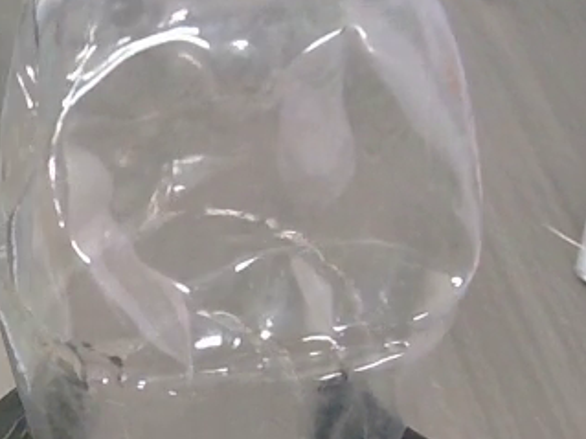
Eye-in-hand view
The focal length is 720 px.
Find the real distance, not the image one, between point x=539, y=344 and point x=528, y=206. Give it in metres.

I get 0.101 metres.

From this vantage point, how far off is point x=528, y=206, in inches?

I'd estimate 19.7 inches.

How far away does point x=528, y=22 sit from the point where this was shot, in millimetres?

Maybe 604 millimetres.

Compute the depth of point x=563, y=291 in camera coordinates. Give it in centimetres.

Somewhere near 46.6 centimetres.

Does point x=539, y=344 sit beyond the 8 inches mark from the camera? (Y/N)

Y

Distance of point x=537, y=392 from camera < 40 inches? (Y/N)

Y

